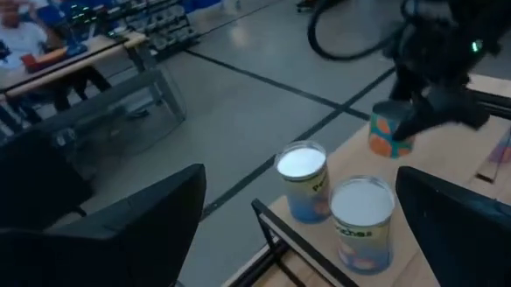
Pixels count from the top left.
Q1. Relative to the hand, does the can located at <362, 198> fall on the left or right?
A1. Right.

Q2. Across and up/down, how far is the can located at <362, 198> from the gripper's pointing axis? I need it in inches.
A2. Right 3.0 inches; down 4.5 inches.

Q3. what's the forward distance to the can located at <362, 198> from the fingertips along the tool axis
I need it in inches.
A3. 6.4 inches.

